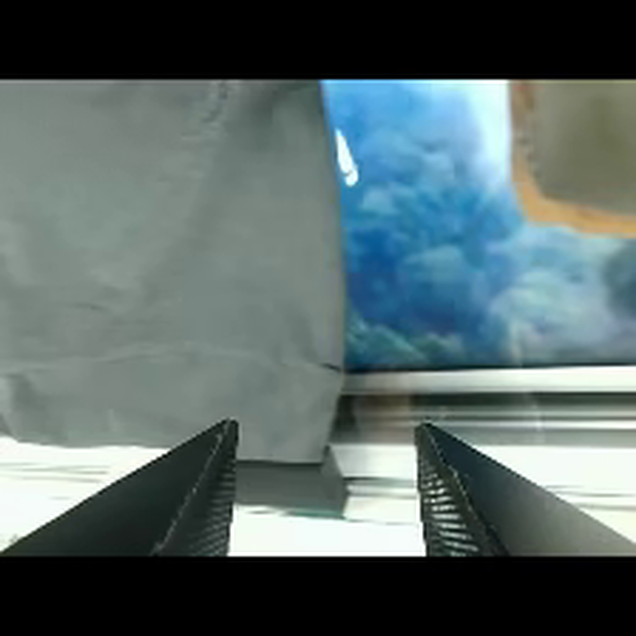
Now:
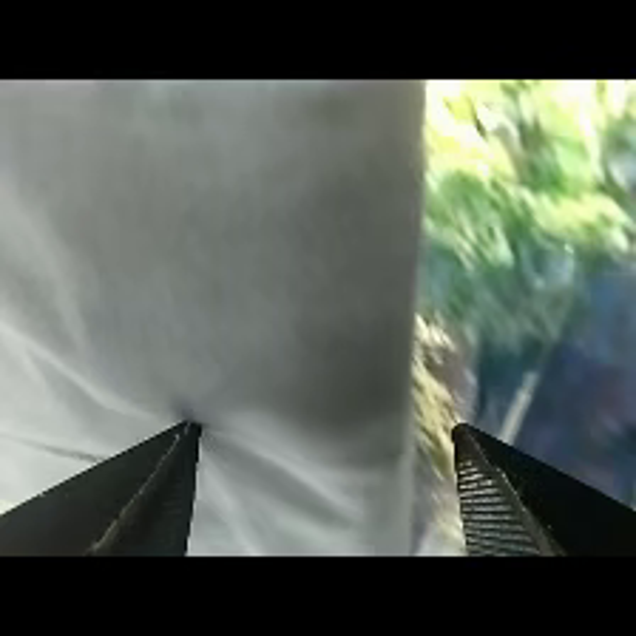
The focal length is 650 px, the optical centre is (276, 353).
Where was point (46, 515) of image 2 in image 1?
on the gripper
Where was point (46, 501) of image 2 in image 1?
on the gripper
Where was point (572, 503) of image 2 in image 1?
on the gripper
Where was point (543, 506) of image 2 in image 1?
on the gripper
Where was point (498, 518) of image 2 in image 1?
on the gripper
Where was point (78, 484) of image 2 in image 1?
on the gripper
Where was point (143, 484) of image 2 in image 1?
on the gripper
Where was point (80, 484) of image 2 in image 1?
on the gripper
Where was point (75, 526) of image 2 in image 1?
on the gripper
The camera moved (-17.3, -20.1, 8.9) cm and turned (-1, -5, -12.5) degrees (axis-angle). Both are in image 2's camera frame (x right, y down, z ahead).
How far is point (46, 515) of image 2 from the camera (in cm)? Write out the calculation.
In image 1: it moves with the camera, so can't triangulate
Depth ≈ 11.5 cm
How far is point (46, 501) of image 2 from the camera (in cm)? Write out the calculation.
In image 1: it moves with the camera, so can't triangulate
Depth ≈ 12.1 cm
